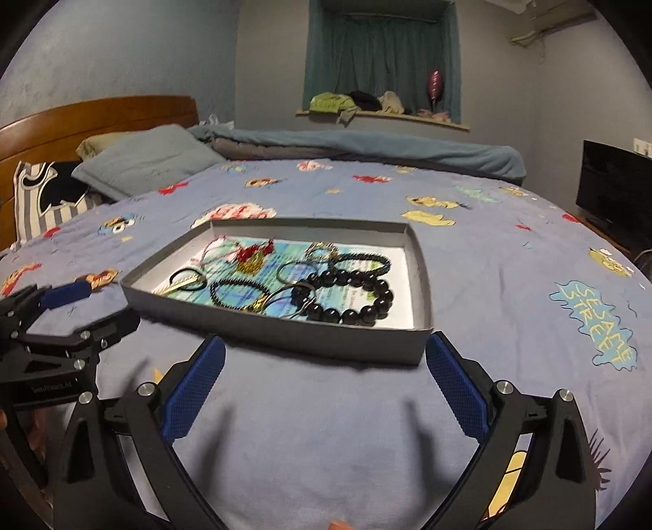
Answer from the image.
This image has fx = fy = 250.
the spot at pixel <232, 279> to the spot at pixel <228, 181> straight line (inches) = 23.9
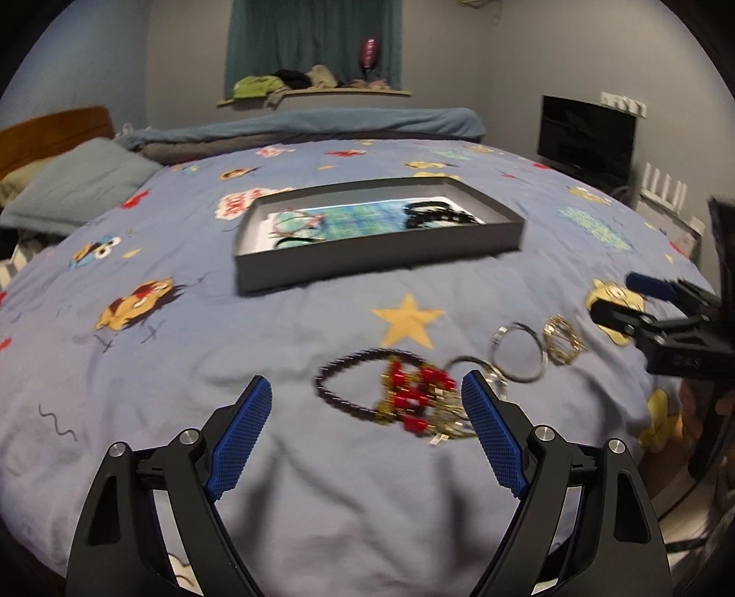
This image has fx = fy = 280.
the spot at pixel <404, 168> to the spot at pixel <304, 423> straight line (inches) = 23.9
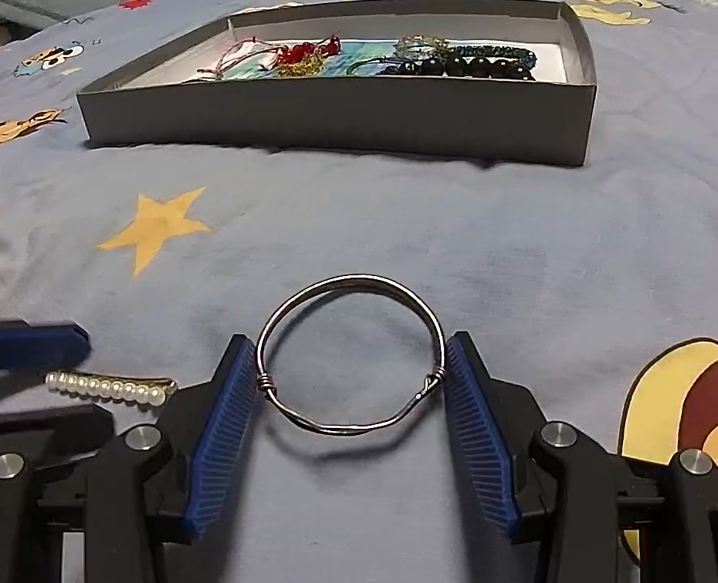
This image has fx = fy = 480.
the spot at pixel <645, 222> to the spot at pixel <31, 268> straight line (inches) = 9.7
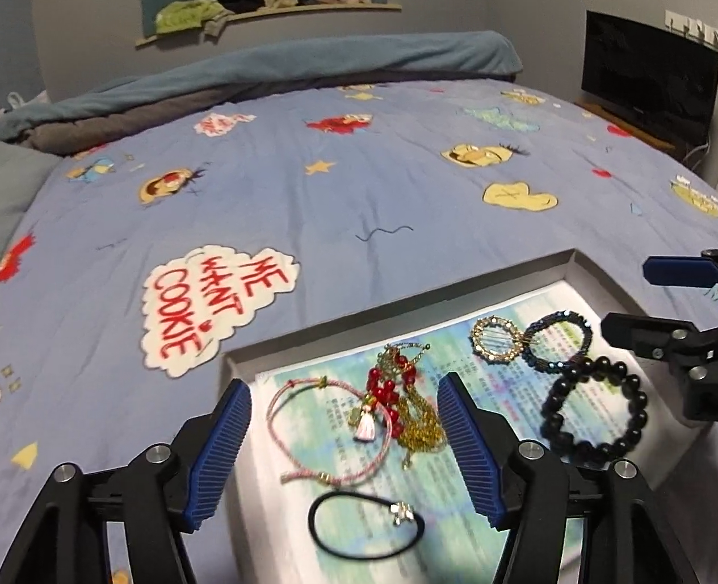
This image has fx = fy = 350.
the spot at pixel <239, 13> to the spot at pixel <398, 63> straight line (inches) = 52.2
